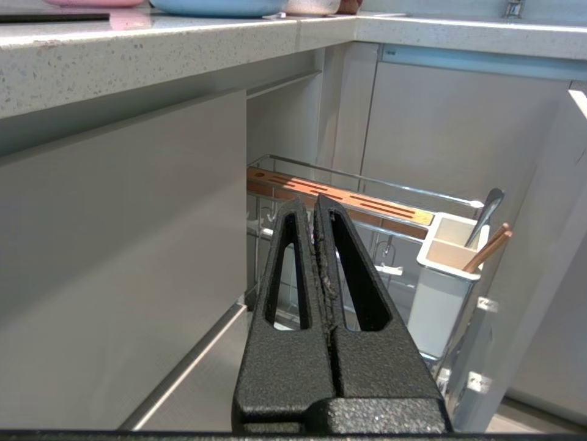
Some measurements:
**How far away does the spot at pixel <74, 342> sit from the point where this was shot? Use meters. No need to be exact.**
Around 0.36 meters

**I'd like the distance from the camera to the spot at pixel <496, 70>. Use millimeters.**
Around 688 millimeters

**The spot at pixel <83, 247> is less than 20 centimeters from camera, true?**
No

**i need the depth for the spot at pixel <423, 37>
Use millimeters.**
Around 697 millimeters

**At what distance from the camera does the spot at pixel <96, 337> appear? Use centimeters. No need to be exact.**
Around 38 centimeters

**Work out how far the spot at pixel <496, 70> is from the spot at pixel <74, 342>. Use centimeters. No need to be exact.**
Around 74 centimeters

